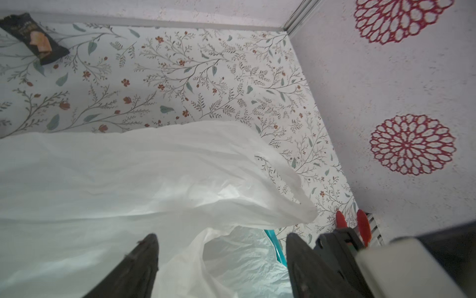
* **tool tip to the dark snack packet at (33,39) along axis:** 27.3 centimeters
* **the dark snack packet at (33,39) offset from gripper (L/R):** 33.3 centimeters to the left
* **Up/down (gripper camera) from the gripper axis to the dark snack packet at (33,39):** up
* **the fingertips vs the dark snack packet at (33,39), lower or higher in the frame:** lower
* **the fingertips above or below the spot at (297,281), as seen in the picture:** above
